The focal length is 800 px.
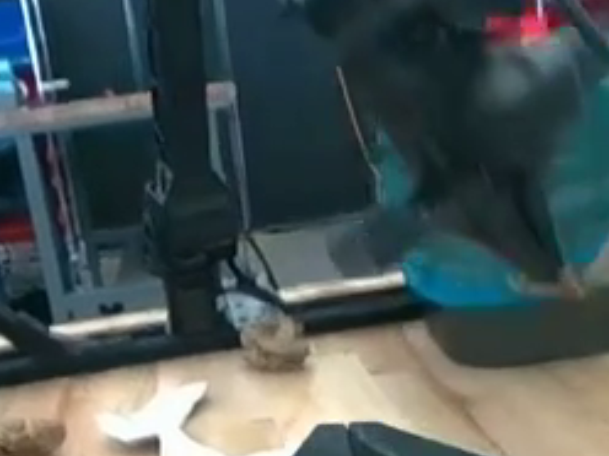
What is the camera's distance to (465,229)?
1.413ft

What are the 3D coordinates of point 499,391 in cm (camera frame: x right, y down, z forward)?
(14.7, 12.4, 59.8)

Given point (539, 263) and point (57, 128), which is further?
point (57, 128)

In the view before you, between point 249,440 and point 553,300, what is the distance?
0.258m

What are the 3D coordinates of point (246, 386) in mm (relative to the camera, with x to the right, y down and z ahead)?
(-49, 134, 661)

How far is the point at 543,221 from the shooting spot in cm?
44.1

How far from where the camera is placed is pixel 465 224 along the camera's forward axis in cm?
42.9

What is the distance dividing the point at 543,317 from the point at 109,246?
3110 mm

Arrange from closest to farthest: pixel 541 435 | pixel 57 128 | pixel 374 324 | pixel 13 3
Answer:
pixel 541 435 → pixel 374 324 → pixel 57 128 → pixel 13 3

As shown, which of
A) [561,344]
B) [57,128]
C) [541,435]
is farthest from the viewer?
[57,128]

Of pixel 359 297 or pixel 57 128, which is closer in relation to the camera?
pixel 359 297

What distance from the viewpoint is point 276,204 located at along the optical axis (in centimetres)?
477.2

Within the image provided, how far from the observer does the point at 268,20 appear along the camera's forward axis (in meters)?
4.606

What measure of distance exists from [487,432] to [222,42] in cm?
425.5

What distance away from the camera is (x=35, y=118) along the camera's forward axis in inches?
99.21

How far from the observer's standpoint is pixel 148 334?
787mm

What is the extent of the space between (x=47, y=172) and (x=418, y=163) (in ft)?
8.352

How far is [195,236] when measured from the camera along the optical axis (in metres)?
0.724

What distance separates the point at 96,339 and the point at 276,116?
4.001 meters

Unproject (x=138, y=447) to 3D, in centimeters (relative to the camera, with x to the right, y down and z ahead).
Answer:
(-12.2, 16.1, 56.6)

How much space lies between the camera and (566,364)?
636 millimetres

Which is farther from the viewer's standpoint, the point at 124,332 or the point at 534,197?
the point at 124,332

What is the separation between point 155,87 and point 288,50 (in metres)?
4.077
